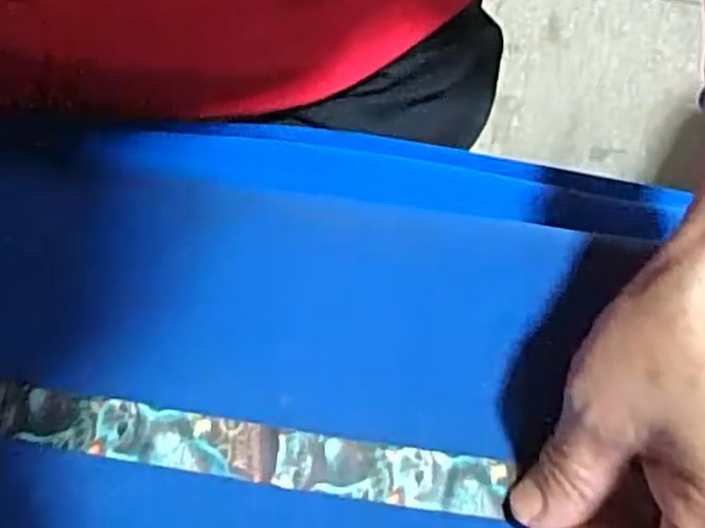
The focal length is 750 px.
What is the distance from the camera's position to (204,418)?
0.279m

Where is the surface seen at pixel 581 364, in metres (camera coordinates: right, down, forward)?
(0.069, 0.030, 0.256)

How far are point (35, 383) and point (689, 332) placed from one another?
0.214 metres

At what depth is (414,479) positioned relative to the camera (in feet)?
0.951

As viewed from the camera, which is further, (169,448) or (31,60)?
(31,60)

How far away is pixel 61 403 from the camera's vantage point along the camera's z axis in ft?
0.888

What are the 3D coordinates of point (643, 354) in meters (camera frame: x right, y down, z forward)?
(0.081, 0.024, 0.235)

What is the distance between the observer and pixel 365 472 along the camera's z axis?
28.7 cm

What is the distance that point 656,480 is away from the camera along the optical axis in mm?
246

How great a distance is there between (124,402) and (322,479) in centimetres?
7.7

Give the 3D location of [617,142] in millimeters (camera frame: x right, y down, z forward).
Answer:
(370, -181, 1131)

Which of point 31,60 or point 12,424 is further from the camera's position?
point 31,60

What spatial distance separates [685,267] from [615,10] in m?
1.037

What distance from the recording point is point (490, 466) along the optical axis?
29.5cm

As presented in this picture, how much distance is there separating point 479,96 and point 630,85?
0.764 m

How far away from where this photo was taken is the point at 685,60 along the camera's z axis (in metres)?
1.136

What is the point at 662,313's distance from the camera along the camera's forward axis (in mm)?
232

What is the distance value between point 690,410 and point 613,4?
106.0 centimetres

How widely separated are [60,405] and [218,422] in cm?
5.8

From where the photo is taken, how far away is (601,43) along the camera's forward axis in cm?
114.4
